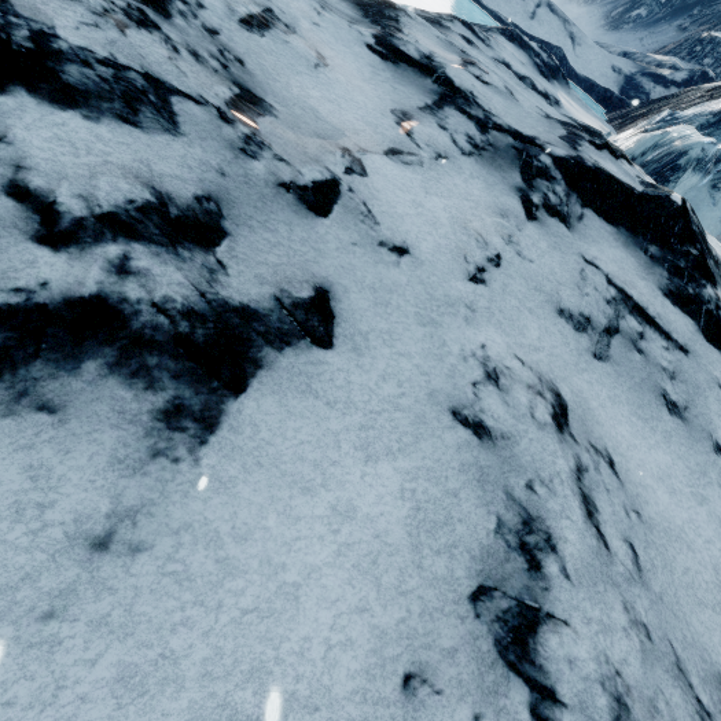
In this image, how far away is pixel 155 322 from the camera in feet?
8.14

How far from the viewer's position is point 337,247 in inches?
154

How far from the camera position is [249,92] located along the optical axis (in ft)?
14.0

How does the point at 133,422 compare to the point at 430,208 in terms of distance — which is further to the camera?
the point at 430,208

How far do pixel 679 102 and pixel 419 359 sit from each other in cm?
2410

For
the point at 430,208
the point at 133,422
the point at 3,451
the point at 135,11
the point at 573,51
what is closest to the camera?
the point at 3,451

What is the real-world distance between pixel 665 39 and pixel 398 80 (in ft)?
180

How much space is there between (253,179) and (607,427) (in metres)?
4.48

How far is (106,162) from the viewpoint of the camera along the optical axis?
269 centimetres

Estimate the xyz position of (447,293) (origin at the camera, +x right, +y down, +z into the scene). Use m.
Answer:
(0.87, -0.70, 4.57)

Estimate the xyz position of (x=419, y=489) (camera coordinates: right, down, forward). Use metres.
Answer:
(0.39, 0.88, 3.11)

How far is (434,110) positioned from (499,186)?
5.94 feet

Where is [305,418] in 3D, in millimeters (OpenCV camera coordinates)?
(-373, 376, 2912)

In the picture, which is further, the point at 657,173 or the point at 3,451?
the point at 657,173

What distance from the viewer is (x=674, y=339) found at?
706 centimetres

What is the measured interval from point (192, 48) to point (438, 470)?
14.6 ft

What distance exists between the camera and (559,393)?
4726 mm

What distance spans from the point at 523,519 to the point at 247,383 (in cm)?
223

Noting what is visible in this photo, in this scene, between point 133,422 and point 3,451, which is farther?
point 133,422

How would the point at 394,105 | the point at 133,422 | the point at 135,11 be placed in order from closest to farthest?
the point at 133,422
the point at 135,11
the point at 394,105

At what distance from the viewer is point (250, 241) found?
326cm

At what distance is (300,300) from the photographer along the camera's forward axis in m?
3.29

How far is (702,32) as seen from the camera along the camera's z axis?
3950 cm
